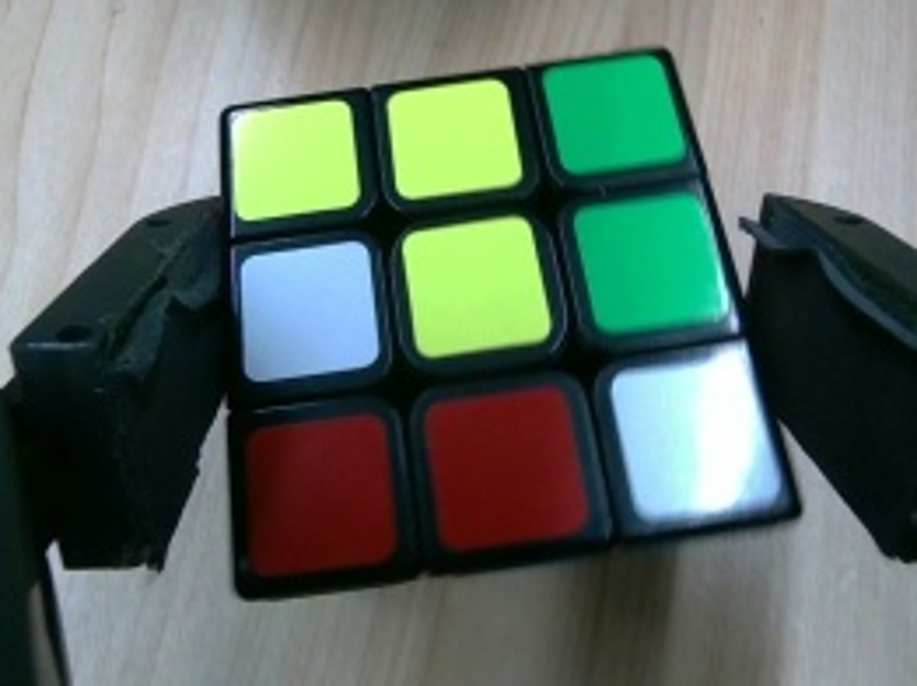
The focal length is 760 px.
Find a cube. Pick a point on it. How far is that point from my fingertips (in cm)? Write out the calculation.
Where the fingertips would meet: at (512, 279), depth ≈ 11.2 cm
Cube: at (502, 320), depth ≈ 8.6 cm
Forward = object depth − fingertip depth = 8.6 − 11.2 = -2.6 cm
Right of the fingertips ≈ -0.3 cm
Down from the fingertips ≈ 0.4 cm
Total distance = √(forward² + right² + down²) = √((-2.6)² + (-0.3)² + 0.4²) = 2.6 cm
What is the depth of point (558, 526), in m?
0.079
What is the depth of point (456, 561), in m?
0.079
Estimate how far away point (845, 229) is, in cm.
8.7
